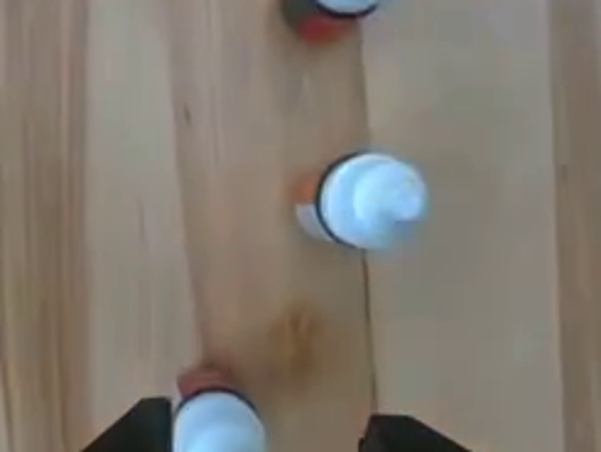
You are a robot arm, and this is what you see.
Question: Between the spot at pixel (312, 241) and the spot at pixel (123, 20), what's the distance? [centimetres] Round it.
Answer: ~6 cm

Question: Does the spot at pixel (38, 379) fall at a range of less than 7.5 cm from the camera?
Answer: no

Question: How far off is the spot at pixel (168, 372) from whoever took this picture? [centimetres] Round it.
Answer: ~17 cm

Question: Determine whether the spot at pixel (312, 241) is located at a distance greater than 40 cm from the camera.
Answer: no

